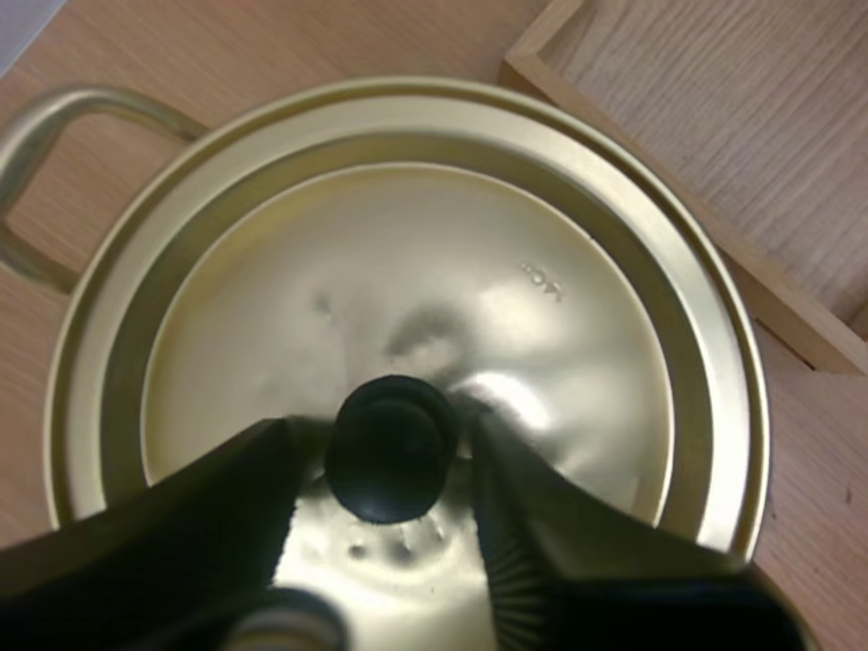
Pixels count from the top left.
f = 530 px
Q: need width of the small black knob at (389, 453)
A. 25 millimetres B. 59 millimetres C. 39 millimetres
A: A. 25 millimetres
